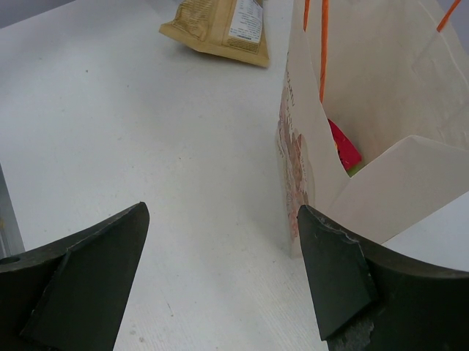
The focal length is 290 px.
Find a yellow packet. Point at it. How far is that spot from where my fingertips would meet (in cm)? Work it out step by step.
Where the fingertips would meet: pixel (222, 211), depth ~ 14.9 cm
Yellow packet: pixel (225, 28), depth ~ 53.0 cm
Forward = object depth - fingertip depth = 53.0 - 14.9 = 38.1 cm
Right of the fingertips ~ -1.1 cm
Down from the fingertips ~ -29.8 cm
Straight-line distance = sqrt(forward**2 + right**2 + down**2) = sqrt(38.1**2 + (-1.1)**2 + (-29.8)**2) = 48.4 cm
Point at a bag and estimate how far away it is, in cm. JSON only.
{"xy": [393, 85], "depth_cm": 31.3}
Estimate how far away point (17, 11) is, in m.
0.693
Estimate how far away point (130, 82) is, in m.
0.577
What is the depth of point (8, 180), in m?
0.491
